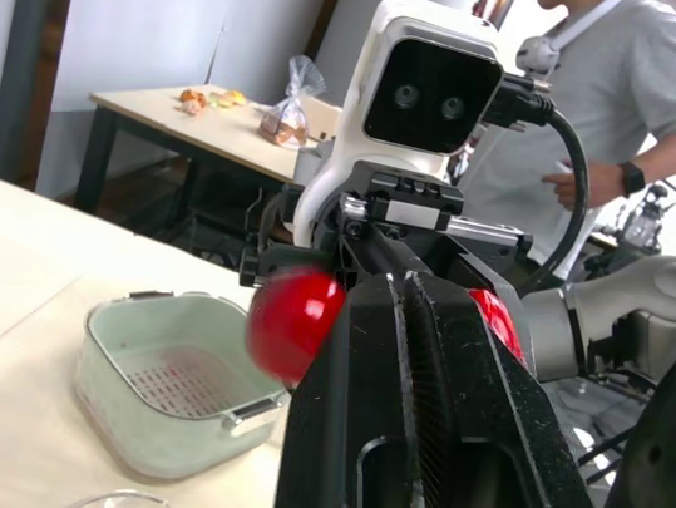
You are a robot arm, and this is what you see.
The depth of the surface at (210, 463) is 392 millimetres.
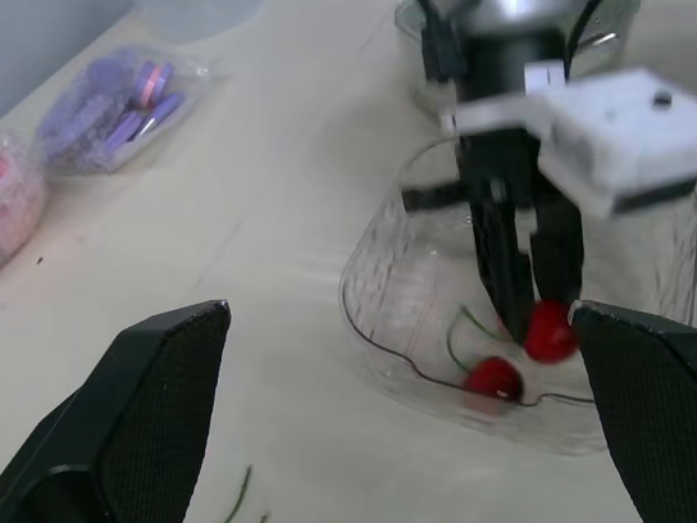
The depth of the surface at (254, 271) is 362 millimetres.
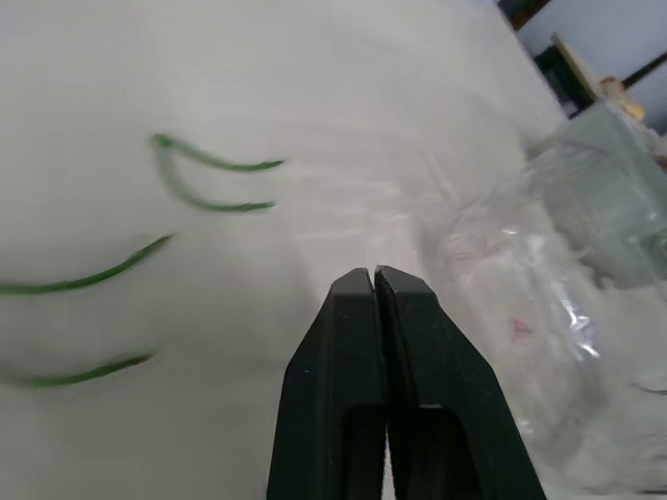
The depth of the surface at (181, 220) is 124 millimetres.
